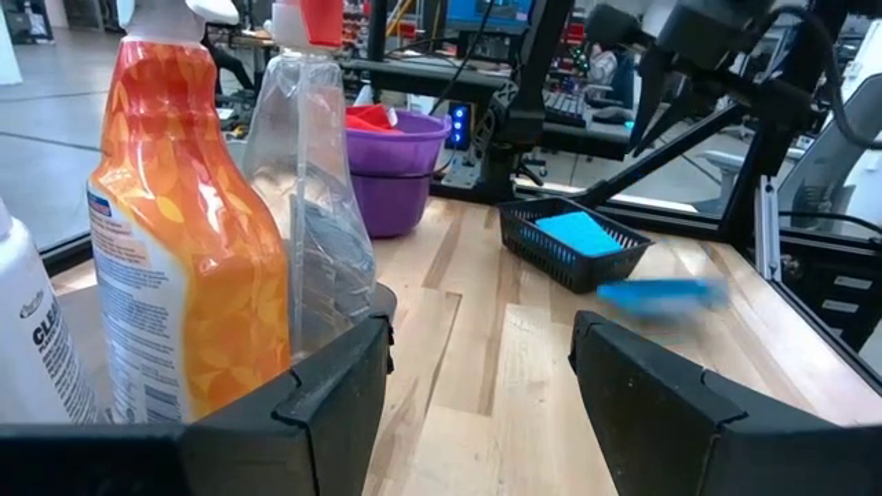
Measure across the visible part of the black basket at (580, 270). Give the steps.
Actual span ≈ 16.6 cm
Edge pixels: (499, 209), (628, 273)
Span in pixels = √((628 - 499)² + (273 - 209)²) = 144 px
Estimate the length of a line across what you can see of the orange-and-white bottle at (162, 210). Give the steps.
Actual span ≈ 7.7 cm
Edge pixels: (91, 219), (259, 198)
Span in pixels = √((259 - 91)² + (219 - 198)²) = 169 px
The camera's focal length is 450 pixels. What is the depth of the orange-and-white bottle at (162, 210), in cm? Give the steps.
Depth = focal length · actual span / span in pixels = 450 · 7.7 / 169 = 20.5 cm
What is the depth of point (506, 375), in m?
0.347
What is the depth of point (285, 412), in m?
0.060
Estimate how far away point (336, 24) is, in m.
0.194
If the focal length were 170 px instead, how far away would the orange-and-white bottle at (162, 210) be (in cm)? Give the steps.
Depth = focal length · actual span / span in pixels = 170 · 7.7 / 169 = 7.7 cm
